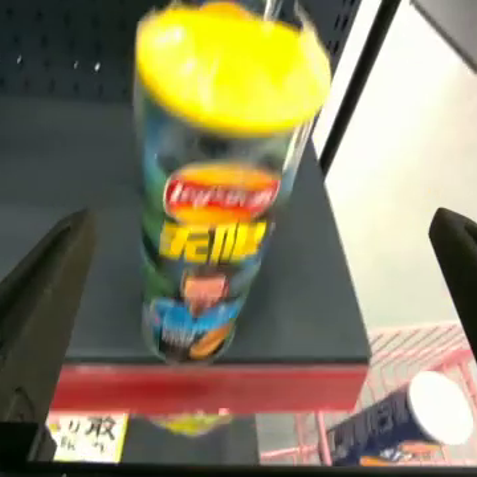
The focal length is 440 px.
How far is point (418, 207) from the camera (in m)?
1.783
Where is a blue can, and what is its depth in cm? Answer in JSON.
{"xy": [419, 422], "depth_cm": 40.9}
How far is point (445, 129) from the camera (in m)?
2.126
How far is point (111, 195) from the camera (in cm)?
37.2
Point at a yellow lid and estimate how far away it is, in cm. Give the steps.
Pixel: (233, 68)
Opposite edges: (136, 47), (325, 96)
Size in the image = √((325 - 136)² + (96 - 47)²) = 195 px
True size ≈ 6.0 cm
Distance from the camera = focal length · true size / size in the image = 440 · 6.0 / 195 = 13.5 cm
